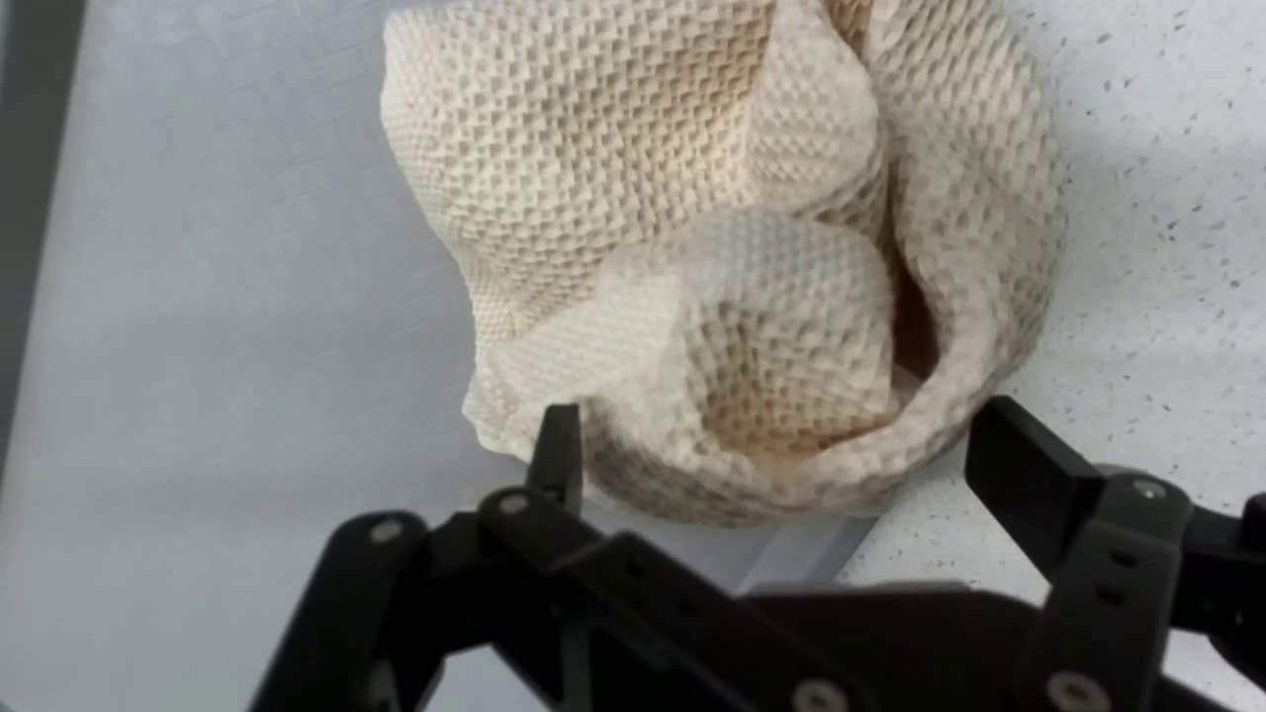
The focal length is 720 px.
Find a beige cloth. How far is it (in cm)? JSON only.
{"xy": [700, 166], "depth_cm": 19.0}
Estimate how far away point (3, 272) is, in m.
0.227
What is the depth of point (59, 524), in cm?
27.3
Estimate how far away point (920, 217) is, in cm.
14.9
